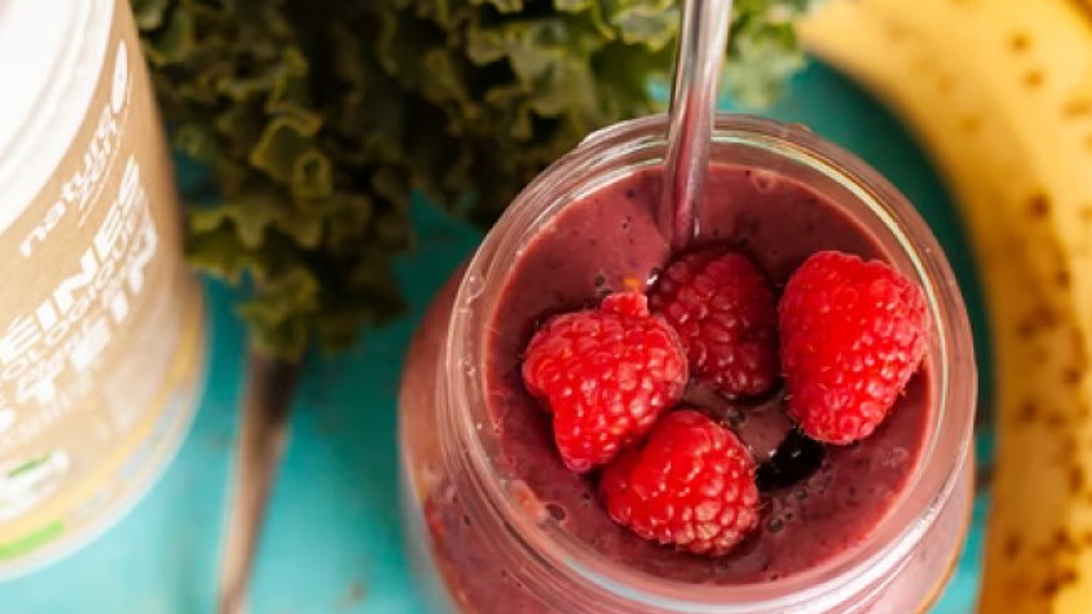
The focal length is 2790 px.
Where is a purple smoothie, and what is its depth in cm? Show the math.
Location: (636, 253)
Opposite edges: (554, 220), (850, 541)
Span in pixels = sqrt((850 - 554)**2 + (541 - 220)**2) = 437 px
True span ~ 5.7 cm
Depth = focal length * true span / span in pixels = 2790 * 5.7 / 437 = 36.4 cm
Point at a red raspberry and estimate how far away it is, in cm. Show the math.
Location: (848, 343)
Opposite edges: (833, 442), (860, 260)
Span in pixels = sqrt((860 - 833)**2 + (442 - 260)**2) = 184 px
True span ~ 2.3 cm
Depth = focal length * true span / span in pixels = 2790 * 2.3 / 184 = 34.9 cm
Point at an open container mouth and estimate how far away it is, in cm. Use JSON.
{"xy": [679, 598], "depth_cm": 34.2}
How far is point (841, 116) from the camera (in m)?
0.473
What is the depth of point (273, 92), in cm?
42.0
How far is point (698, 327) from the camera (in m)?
0.365
